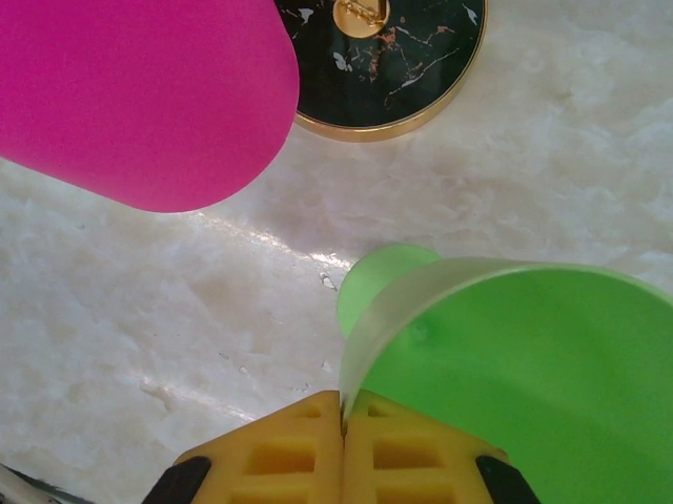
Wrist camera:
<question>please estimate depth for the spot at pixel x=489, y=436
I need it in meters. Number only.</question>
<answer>0.133</answer>
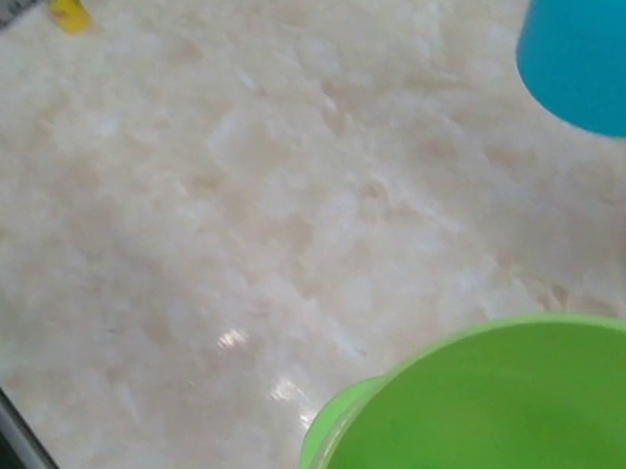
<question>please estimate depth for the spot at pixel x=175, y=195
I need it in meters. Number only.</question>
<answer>0.427</answer>
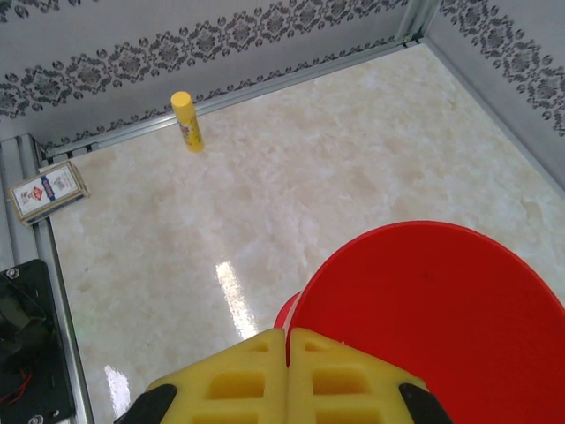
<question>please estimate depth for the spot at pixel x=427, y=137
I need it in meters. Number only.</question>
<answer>0.567</answer>
